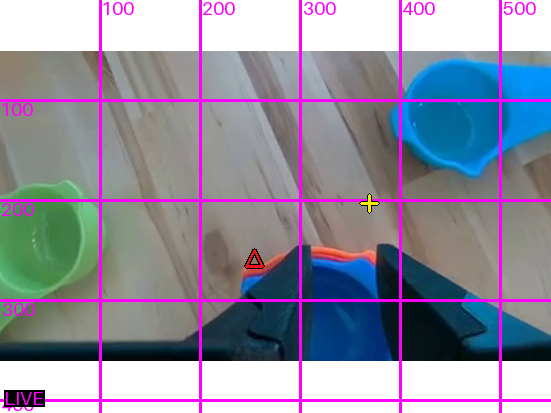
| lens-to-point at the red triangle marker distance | 25.1 cm |
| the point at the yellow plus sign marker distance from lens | 23.8 cm |
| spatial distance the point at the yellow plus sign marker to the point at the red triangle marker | 8.1 cm |
